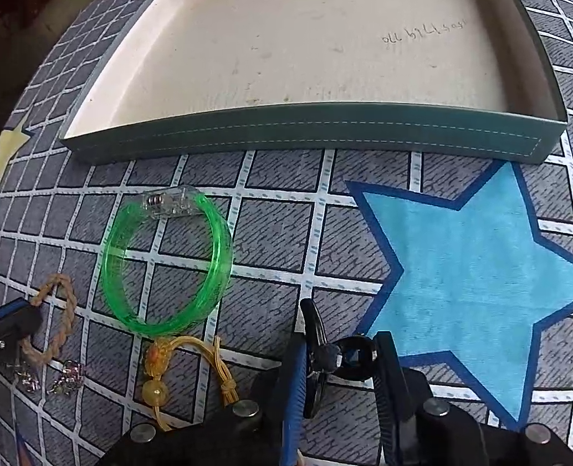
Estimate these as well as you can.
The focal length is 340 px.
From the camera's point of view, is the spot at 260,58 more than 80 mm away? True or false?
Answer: true
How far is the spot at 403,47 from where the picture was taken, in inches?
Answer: 7.0 in
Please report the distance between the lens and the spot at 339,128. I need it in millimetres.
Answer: 150 mm
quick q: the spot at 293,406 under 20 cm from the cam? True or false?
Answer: true
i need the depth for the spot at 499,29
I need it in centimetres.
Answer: 16.8 cm
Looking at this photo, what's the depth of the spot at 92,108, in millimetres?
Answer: 213 mm
